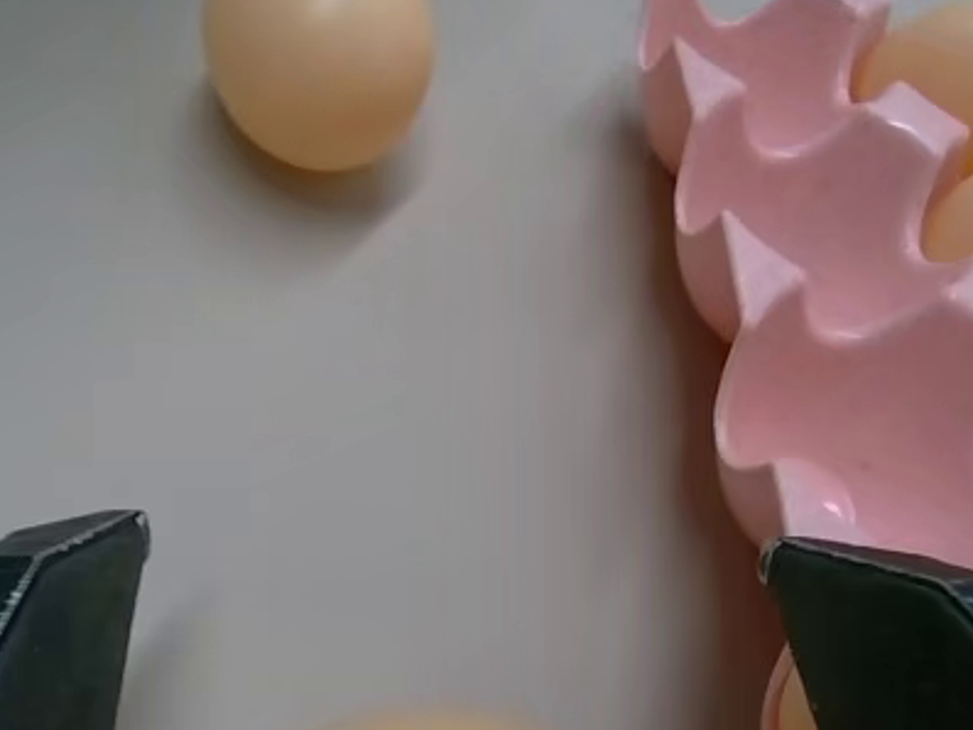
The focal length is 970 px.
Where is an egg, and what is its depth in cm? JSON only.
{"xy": [317, 20], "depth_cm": 15.5}
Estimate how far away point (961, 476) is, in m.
0.149
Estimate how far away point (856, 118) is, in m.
0.176
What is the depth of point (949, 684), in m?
0.071
